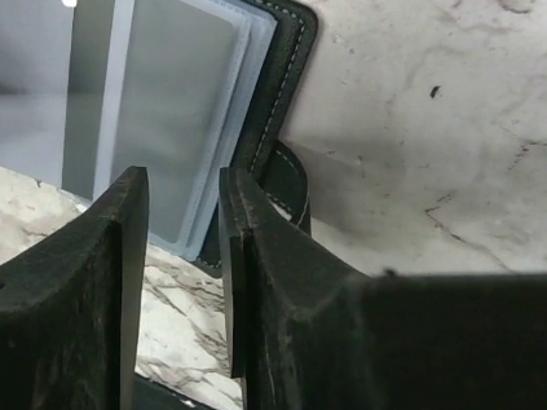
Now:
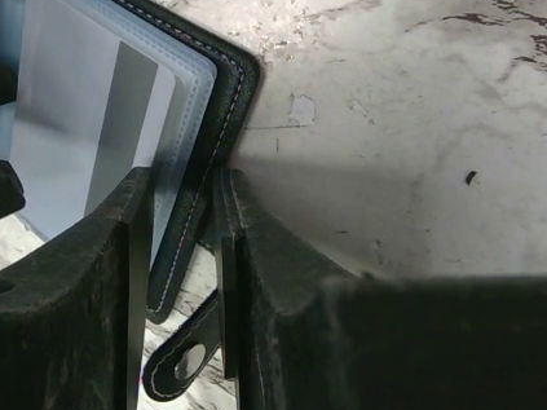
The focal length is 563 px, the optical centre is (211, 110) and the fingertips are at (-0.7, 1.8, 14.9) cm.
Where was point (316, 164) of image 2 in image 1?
[306, 94]
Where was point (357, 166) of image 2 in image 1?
[341, 92]
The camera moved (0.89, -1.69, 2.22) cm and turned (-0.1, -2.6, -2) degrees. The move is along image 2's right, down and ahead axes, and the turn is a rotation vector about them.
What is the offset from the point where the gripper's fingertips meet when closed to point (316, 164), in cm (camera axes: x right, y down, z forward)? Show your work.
In image 1: (306, 94)
Lens distortion: small
With the camera's turn undone = (306, 94) rotated by (0.1, 2.6, 2) degrees = (333, 97)
Shift in y = 97 − 164 = -67 px
Pixels from centre = 97 − 110 = -13 px
Depth = (focal length × move down − pixels from centre × move ahead) ÷ shift = (563 × (-1.69) − (-13) × 2.22) ÷ (-67) = (-951.47 − (-28.86)) ÷ (-67) = -922.61 ÷ (-67) = 13.8 cm
Right of the camera = (x − centre x) × depth ÷ focal length = (316 − 211) × 13.8 ÷ 563 = 2.6 cm
Down from the camera = (y − centre y) × depth ÷ focal length = (164 − 110) × 13.8 ÷ 563 = 1.3 cm
From the fingertips = (right, down, depth) − fingertips = (2.6, 1.3, 13.8) − (-0.7, 1.8, 14.9) = (3.3, -0.5, -1.1) cm
Between the fingers? maybe
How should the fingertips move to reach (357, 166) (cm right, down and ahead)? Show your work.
In image 1: (341, 92)
Lens distortion: small
With the camera's turn undone = (341, 92) rotated by (0.1, 2.6, 2) degrees = (369, 96)
Shift in y = 96 − 166 = -70 px
Pixels from centre = 96 − 110 = -14 px
Depth = (focal length × move down − pixels from centre × move ahead) ÷ shift = (563 × (-1.69) − (-14) × 2.22) ÷ (-70) = (-951.47 − (-31.08)) ÷ (-70) = -920.39 ÷ (-70) = 13.1 cm
Right of the camera = (x − centre x) × depth ÷ focal length = (357 − 211) × 13.1 ÷ 563 = 3.4 cm
Down from the camera = (y − centre y) × depth ÷ focal length = (166 − 110) × 13.1 ÷ 563 = 1.3 cm
From the fingertips = (right, down, depth) − fingertips = (3.4, 1.3, 13.1) − (-0.7, 1.8, 14.9) = (4.1, -0.5, -1.8) cm
Between the fingers? maybe
